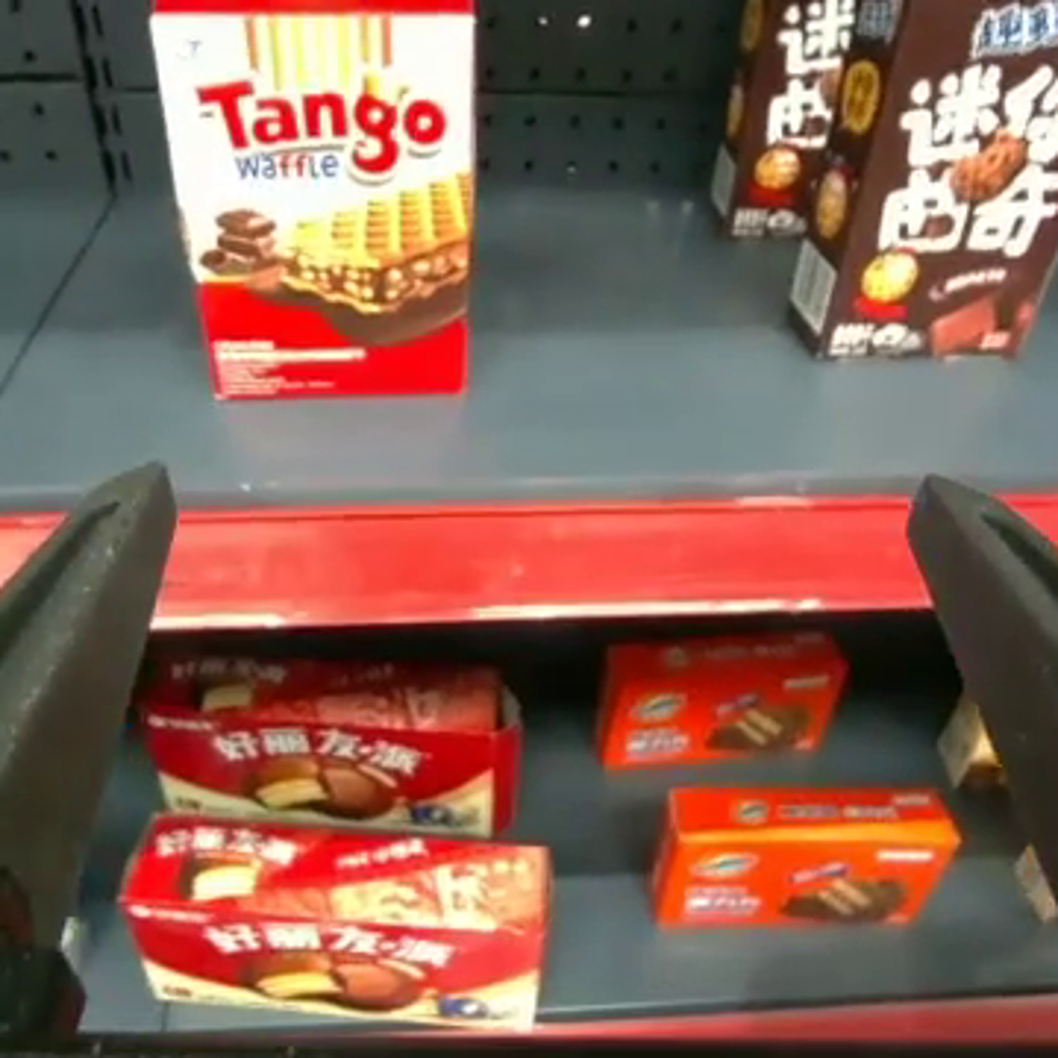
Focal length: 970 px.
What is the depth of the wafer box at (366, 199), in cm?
32.3
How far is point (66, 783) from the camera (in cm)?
9.1
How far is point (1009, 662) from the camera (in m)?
0.10
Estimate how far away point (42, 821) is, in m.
0.09
